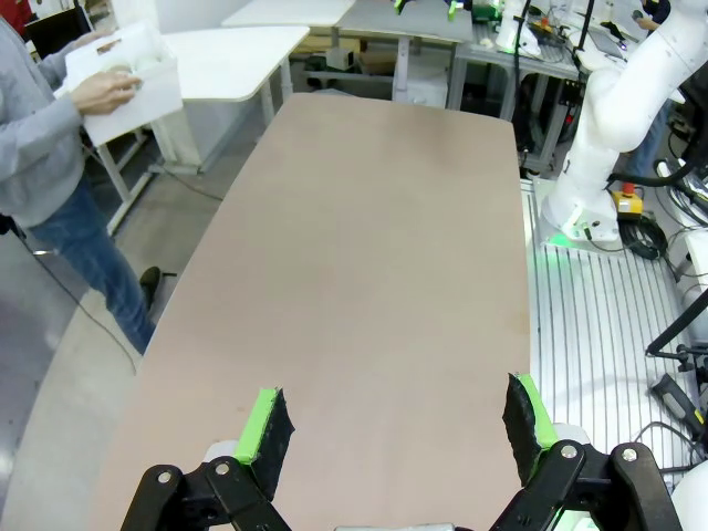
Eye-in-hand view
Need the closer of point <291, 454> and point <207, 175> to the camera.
Point <291, 454>.
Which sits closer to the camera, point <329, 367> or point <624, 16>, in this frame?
Point <329, 367>.
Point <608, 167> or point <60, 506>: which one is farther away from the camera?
Point <60, 506>.
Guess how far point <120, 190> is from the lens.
2010 mm.
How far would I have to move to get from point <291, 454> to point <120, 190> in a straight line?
2097 mm.
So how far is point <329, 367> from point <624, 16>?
3367 mm.
